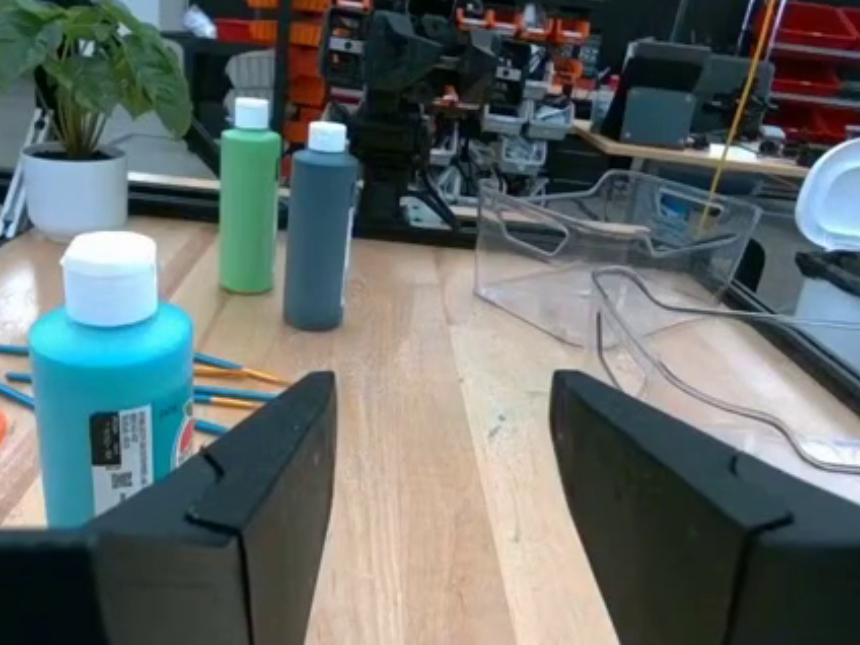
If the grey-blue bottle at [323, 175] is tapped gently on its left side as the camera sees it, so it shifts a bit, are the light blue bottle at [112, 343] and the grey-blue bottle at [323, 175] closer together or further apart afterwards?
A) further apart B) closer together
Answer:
A
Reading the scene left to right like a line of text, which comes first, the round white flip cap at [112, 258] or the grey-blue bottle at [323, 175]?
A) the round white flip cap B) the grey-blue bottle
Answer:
A
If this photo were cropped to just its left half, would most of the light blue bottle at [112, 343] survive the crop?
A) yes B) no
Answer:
A
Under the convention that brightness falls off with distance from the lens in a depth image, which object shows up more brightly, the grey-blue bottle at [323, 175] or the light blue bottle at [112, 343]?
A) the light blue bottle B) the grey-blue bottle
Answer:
A
